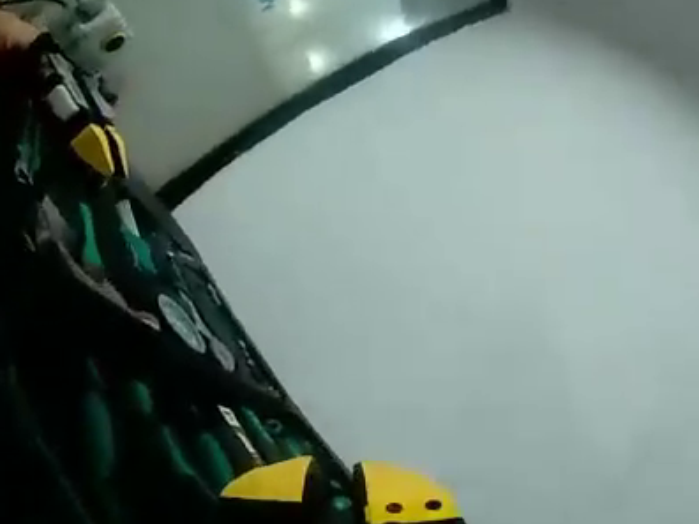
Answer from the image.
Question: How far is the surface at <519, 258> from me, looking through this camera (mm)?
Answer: 689 millimeters

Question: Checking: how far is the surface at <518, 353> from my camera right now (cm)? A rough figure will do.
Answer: 60 centimeters

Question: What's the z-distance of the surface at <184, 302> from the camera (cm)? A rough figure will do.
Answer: 31 centimeters

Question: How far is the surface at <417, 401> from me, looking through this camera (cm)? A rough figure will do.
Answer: 60 centimeters

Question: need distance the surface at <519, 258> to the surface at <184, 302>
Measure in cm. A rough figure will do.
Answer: 62 centimeters

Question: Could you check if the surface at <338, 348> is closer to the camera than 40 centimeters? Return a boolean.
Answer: False

